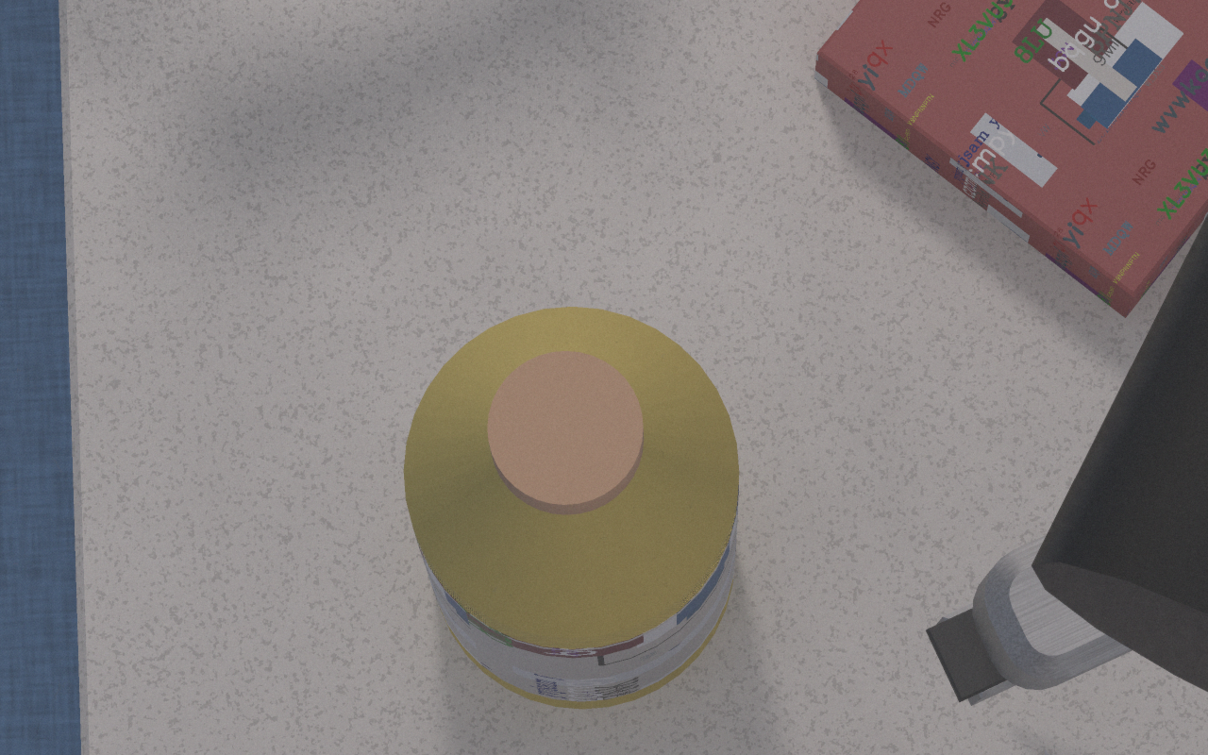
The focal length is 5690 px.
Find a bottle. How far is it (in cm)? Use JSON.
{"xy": [576, 505], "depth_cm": 109.2}
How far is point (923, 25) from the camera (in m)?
1.259
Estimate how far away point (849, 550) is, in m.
1.266
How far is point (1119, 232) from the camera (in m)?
1.250
